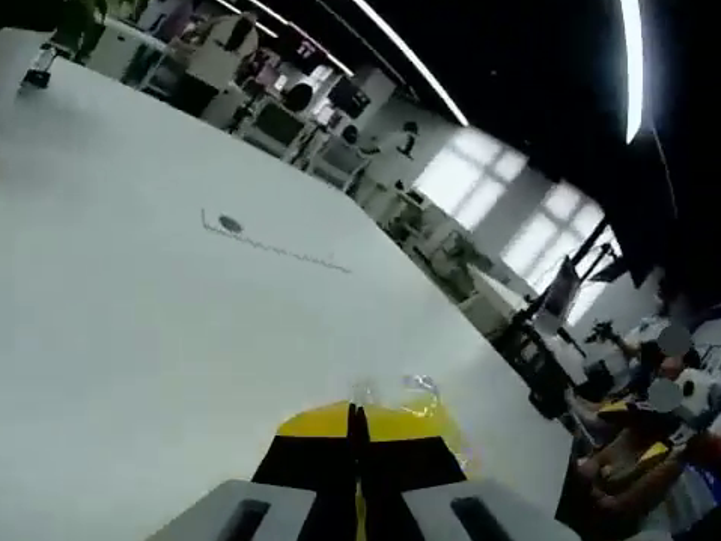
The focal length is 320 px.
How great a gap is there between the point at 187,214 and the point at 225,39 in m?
2.290

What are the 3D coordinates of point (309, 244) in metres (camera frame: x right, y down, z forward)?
(-0.093, -0.046, 0.571)

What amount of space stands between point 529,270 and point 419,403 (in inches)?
184.83

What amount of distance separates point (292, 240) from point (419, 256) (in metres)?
4.837

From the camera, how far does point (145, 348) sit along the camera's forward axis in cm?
19.3

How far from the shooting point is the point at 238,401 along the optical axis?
219 mm

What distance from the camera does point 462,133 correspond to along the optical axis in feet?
17.722

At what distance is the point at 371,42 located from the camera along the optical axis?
4694 millimetres

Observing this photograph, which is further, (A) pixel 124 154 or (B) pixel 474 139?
(B) pixel 474 139

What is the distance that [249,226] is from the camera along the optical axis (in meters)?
0.470

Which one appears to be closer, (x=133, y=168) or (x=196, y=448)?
(x=196, y=448)

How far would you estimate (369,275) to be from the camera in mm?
654

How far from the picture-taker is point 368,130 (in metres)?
6.589

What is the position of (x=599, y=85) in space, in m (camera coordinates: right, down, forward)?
(2.243, -1.680, 1.948)

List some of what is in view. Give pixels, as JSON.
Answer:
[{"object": "yellow block", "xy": [401, 424]}]

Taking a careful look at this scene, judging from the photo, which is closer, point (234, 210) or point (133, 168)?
point (133, 168)

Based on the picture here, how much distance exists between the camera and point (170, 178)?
0.412m

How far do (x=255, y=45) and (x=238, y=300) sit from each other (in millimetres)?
2534
